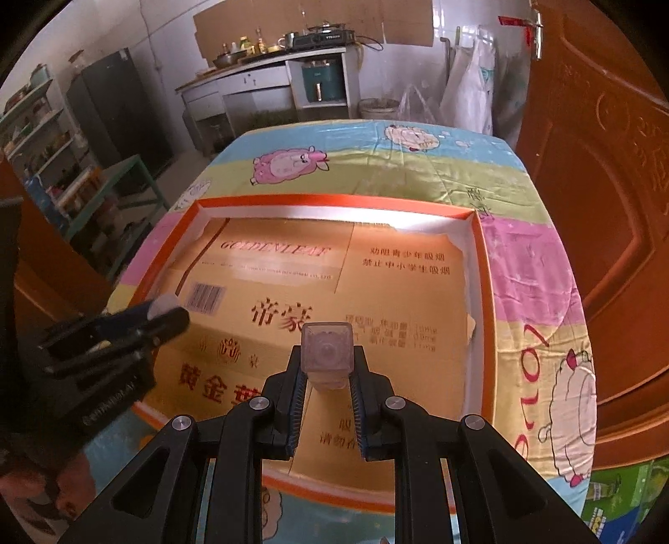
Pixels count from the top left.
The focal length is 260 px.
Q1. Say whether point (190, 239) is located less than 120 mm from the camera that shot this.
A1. No.

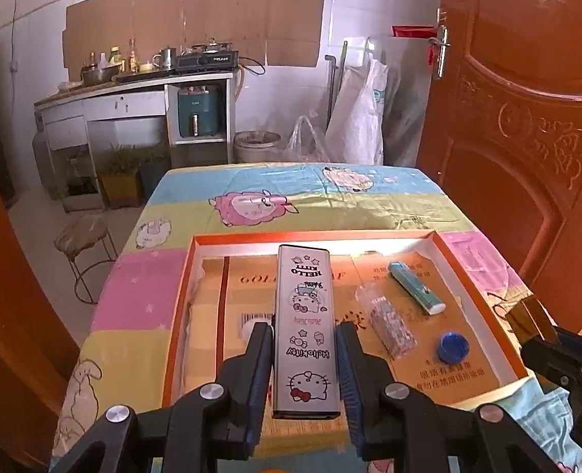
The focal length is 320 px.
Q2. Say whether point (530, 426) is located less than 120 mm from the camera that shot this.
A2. No.

